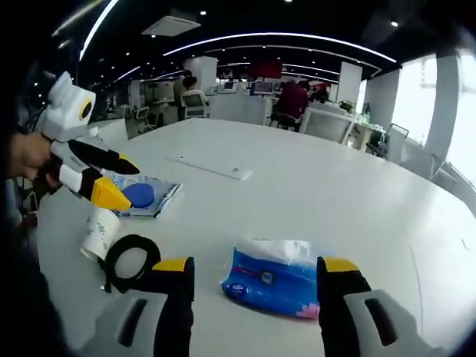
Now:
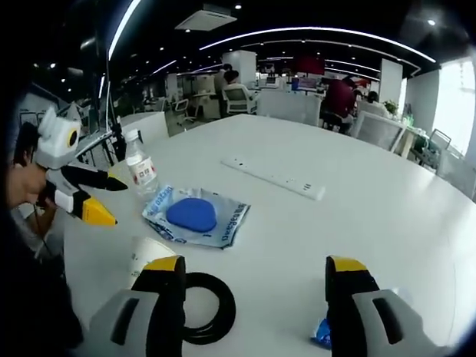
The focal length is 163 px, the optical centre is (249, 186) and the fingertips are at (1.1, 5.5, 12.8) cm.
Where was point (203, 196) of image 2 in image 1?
[146, 181]
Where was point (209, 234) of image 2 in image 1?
[146, 208]
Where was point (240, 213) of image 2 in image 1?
[171, 190]
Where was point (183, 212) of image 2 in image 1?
[129, 193]
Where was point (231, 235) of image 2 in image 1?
[161, 205]
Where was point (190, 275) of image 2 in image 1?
[126, 236]
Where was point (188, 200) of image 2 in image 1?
[135, 185]
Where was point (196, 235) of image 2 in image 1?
[137, 209]
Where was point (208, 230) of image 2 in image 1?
[147, 205]
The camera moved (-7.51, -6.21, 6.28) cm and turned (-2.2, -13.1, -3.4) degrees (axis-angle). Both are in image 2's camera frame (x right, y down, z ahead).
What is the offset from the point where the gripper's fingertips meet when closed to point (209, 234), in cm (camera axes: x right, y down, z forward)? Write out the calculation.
Same point in image 1: (146, 208)
Lens distortion: significant, but it mostly cancels in the depth
Corrected for the turn = (146, 208) rotated by (2.2, 13.1, 3.4) degrees = (192, 195)
Disparity in y = 195 - 234 = -39 px
Pixels from centre = 195 - 186 = 9 px
Depth = (focal length · move down - pixels from centre · move ahead) / disparity = (163 · (-6.21) - 9 · 6.28) / (-39) = (-1012.23 - 56.52) / (-39) = -1068.75 / (-39) = 27.4 cm
Right of the camera ≈ -7.2 cm
Down from the camera ≈ 8.6 cm
From the fingertips = (right, down, depth) - fingertips = (-7.2, 8.6, 27.4) - (1.1, 5.5, 12.8) = (-8.3, 3.1, 14.6) cm
If I closed now, would that point be between the fingertips? no
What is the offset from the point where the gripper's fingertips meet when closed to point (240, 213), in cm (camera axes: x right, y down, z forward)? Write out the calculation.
Same point in image 1: (171, 190)
Lens distortion: small
Corrected for the turn = (171, 190) rotated by (2.2, 13.1, 3.4) degrees = (213, 180)
Disparity in y = 180 - 213 = -33 px
Pixels from centre = 180 - 186 = -6 px
Depth = (focal length · move down - pixels from centre · move ahead) / disparity = (163 · (-6.21) - (-6) · 6.28) / (-33) = (-1012.23 - (-37.68)) / (-33) = -974.55 / (-33) = 29.5 cm
Right of the camera ≈ -1.7 cm
Down from the camera ≈ 5.1 cm
From the fingertips = (right, down, depth) - fingertips = (-1.7, 5.1, 29.5) - (1.1, 5.5, 12.8) = (-2.8, -0.4, 16.7) cm
If I closed now, would that point be between the fingertips? no
